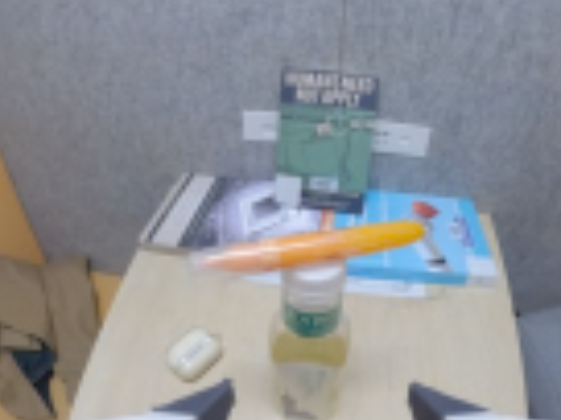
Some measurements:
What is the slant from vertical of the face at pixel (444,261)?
~88°
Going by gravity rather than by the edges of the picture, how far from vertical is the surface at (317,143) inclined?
~17°
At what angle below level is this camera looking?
~36°
